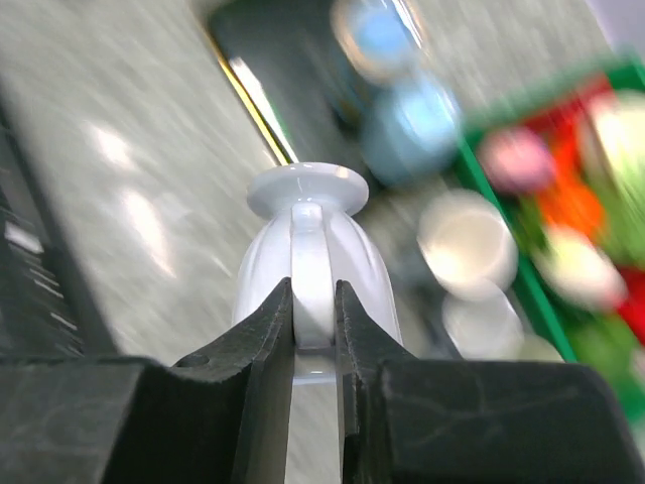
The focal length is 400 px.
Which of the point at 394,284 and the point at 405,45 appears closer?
the point at 405,45

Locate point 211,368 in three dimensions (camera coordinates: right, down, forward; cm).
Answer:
(-2.1, 2.3, 7.0)

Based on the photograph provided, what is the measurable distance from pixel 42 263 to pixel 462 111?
1.676 ft

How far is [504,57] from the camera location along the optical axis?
1.640 ft

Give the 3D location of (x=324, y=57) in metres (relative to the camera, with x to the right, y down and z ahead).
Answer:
(-0.007, -0.218, 0.473)

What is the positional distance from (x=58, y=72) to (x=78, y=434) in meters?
0.542

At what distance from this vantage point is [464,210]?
365mm

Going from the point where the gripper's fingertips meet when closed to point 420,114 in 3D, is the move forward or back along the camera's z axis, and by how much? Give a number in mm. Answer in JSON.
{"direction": "forward", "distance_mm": 211}

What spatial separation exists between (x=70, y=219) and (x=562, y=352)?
21.43 inches

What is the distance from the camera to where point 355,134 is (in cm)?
46.9

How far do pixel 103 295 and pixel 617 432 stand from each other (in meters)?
0.479

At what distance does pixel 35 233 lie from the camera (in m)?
0.424

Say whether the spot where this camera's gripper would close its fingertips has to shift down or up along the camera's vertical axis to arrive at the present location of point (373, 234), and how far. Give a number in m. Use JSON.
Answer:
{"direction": "up", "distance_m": 0.025}

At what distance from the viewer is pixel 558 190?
42.8 centimetres

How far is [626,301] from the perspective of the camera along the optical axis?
0.423 meters

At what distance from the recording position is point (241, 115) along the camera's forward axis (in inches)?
18.06

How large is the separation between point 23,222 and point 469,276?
1.524 feet

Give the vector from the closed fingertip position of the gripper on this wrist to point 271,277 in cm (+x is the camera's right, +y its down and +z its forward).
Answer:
(-1.8, -0.4, 0.6)

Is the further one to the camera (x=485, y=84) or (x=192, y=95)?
(x=485, y=84)

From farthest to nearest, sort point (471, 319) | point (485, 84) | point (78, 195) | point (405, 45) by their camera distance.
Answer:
point (485, 84)
point (78, 195)
point (471, 319)
point (405, 45)

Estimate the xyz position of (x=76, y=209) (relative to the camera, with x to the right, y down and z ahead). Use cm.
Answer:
(-27.9, -3.4, 43.1)

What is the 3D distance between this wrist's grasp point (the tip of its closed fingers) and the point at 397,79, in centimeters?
28.4

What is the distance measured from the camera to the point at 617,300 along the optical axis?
426 mm

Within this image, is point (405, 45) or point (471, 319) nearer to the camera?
point (405, 45)

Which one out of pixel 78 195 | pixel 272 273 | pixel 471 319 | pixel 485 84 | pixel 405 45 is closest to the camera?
pixel 272 273

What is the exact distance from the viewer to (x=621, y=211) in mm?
413

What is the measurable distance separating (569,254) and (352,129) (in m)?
0.265
